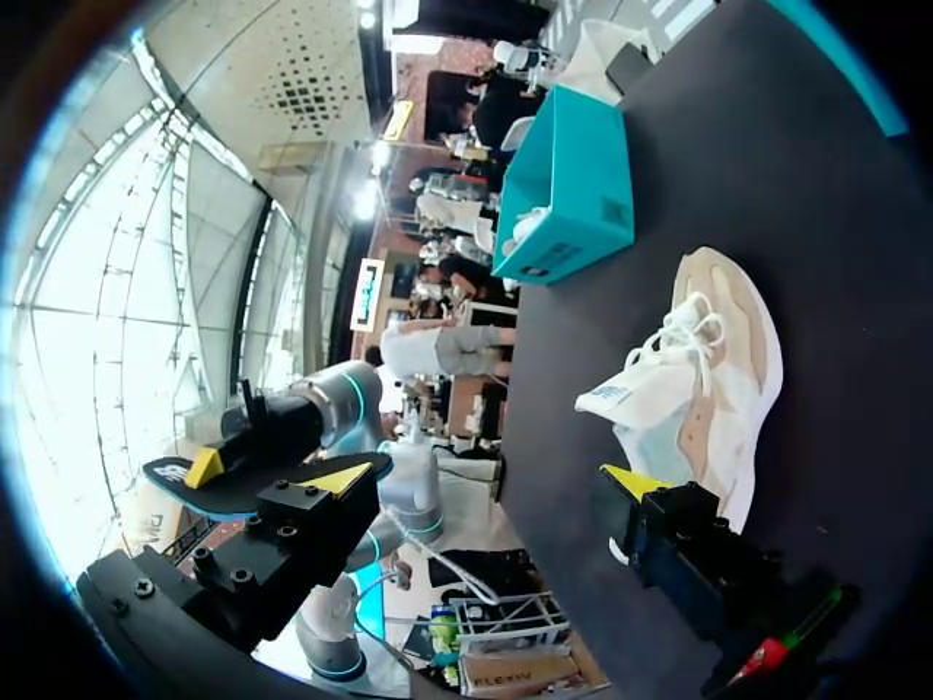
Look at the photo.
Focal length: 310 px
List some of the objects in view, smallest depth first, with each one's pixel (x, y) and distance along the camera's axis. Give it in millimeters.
1. beige and white sneaker: [694, 401], 168 mm
2. teal plastic bin: [573, 156], 372 mm
3. white chair: [518, 130], 1554 mm
4. white chair: [484, 236], 2495 mm

